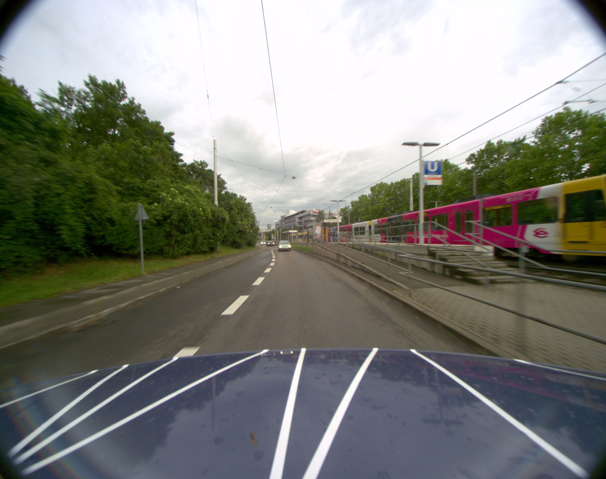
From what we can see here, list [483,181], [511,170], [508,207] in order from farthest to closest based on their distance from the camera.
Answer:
1. [483,181]
2. [511,170]
3. [508,207]

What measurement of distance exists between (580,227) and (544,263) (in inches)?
84.7

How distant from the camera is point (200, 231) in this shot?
54.9 ft

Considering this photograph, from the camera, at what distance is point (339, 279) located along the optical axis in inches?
341

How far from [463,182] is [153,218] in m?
45.2

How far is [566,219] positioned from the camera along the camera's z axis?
28.4ft

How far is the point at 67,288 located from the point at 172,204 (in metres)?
6.79

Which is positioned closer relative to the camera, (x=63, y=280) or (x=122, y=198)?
(x=63, y=280)

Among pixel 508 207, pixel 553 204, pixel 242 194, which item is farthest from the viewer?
pixel 242 194

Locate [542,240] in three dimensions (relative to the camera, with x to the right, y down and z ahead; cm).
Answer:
(1057, -7, 945)

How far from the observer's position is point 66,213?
22.0ft

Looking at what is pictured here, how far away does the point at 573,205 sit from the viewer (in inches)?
329

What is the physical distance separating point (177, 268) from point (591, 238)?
18758mm

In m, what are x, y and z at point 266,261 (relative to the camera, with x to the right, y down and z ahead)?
(-2.93, 1.55, 16.45)

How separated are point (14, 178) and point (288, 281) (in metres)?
9.10

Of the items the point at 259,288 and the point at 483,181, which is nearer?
the point at 259,288

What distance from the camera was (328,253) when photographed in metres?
15.5

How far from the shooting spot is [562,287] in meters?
6.29

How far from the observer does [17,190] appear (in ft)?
19.0

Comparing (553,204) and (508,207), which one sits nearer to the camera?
(553,204)

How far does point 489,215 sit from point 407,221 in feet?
27.0

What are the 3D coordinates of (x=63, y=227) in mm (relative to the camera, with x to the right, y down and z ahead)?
(-7610, -450, 6737)

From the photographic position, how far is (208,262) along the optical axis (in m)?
15.7
